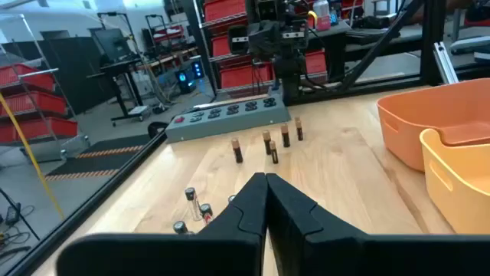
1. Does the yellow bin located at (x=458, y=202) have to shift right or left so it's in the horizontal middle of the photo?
left
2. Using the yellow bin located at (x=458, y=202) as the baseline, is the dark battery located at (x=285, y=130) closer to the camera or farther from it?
farther
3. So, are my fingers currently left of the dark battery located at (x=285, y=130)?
yes
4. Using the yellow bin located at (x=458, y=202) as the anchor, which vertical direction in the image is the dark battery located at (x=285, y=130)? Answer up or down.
up
